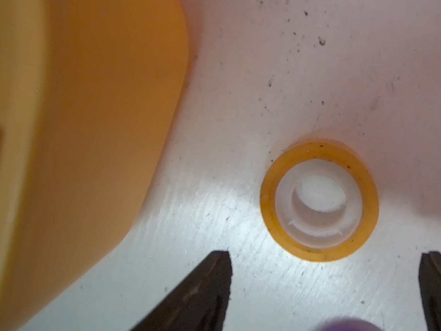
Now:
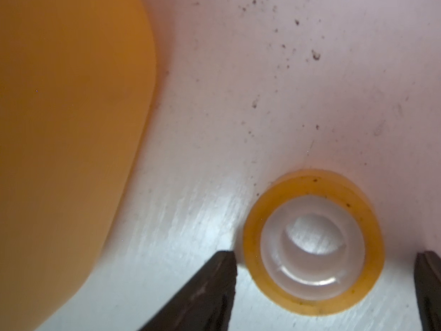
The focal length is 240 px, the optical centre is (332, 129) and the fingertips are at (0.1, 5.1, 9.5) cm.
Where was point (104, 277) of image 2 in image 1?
[140, 233]
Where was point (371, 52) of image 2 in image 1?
[368, 39]
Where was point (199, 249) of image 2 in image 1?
[222, 207]
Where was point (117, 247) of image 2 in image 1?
[152, 207]
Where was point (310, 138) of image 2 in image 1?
[317, 112]
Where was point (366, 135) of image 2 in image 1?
[364, 109]
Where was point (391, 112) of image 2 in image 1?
[385, 90]
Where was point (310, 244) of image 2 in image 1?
[317, 201]
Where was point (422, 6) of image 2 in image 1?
out of view
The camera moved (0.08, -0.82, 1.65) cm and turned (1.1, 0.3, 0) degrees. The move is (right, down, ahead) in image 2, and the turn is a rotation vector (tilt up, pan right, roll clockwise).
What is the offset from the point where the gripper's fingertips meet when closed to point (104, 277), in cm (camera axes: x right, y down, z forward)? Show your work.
In image 1: (140, 233)
Lens distortion: small
Corrected for the turn = (140, 233) rotated by (-1.1, -0.3, 0) degrees = (136, 239)
Parallax in y = 239 − 277 = -38 px
Pixels from centre = 239 − 129 = 110 px
Depth = (focal length × move down − pixels from centre × move ahead) ÷ parallax = (240 × (-0.82) − 110 × 1.65) ÷ (-38) = (-196.8 − 181.5) ÷ (-38) = -378.3 ÷ (-38) = 10.0 cm
Right of the camera ≈ -9.5 cm
Down from the camera ≈ 5.8 cm
From the fingertips = (right, down, depth) − fingertips = (-9.5, 5.8, 10.0) − (0.1, 5.1, 9.5) = (-9.6, 0.7, 0.5) cm
If I closed now, would that point be between the fingertips? no
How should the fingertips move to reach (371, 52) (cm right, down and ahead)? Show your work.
In image 1: (368, 39)
Lens distortion: small
Corrected for the turn = (368, 39) rotated by (-1.1, -0.3, 0) degrees = (366, 44)
Parallax in y = 44 − 52 = -8 px, too small to triangulate
Estimated depth ≈ 8.4 cm
Right of the camera ≈ 1.4 cm
Down from the camera ≈ -2.5 cm
From the fingertips = (right, down, depth) − fingertips = (1.4, -2.5, 8.4) − (0.1, 5.1, 9.5) = (1.3, -7.6, -1.1) cm
If I closed now, would that point be between the fingertips? no
